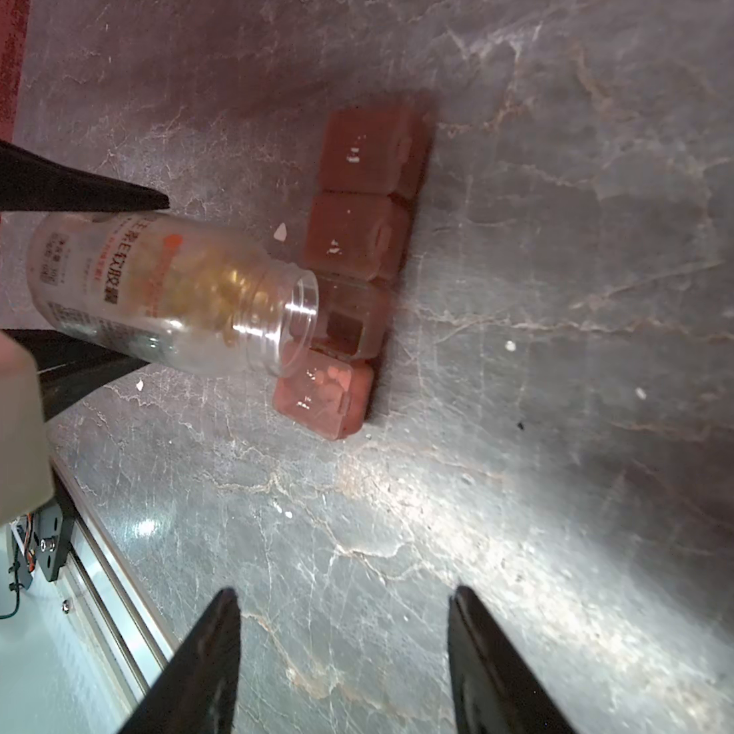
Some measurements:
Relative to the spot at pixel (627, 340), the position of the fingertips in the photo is lower.
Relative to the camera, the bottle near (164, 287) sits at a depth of 5.5 in.
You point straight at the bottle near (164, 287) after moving 2.0 in left and 1.7 in up.
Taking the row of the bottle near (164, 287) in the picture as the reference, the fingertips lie below it.
